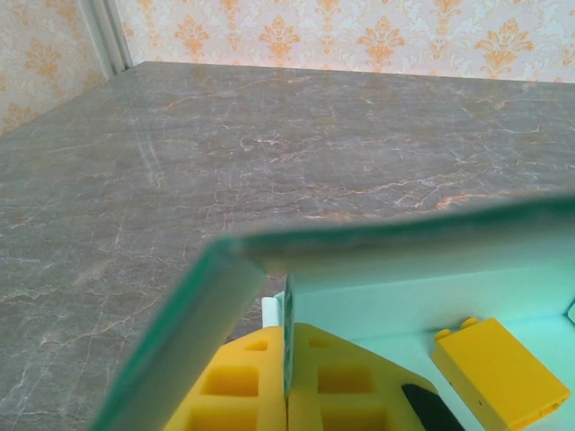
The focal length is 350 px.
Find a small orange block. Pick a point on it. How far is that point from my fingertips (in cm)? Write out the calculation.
Where the fingertips would meet: pixel (287, 347), depth ≈ 9.4 cm
Small orange block: pixel (501, 382), depth ≈ 14.0 cm
Forward = object depth - fingertip depth = 14.0 - 9.4 = 4.6 cm
Right of the fingertips ≈ 8.7 cm
Down from the fingertips ≈ 3.2 cm
Distance = sqrt(forward^2 + right^2 + down^2) = sqrt(4.6^2 + 8.7^2 + 3.2^2) = 10.3 cm
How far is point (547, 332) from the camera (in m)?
0.169
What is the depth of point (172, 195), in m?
0.280
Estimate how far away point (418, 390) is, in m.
0.062
